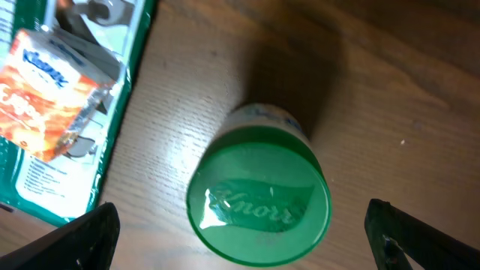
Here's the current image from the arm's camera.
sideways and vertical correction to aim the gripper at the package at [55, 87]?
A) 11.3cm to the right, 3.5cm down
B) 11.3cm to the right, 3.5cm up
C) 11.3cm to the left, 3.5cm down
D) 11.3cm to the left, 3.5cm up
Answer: D
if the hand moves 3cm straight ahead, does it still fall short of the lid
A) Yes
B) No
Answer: B
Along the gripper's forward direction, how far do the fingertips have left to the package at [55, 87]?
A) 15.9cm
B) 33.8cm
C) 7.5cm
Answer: C
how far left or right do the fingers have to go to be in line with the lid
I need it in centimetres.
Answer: 1.0cm to the right
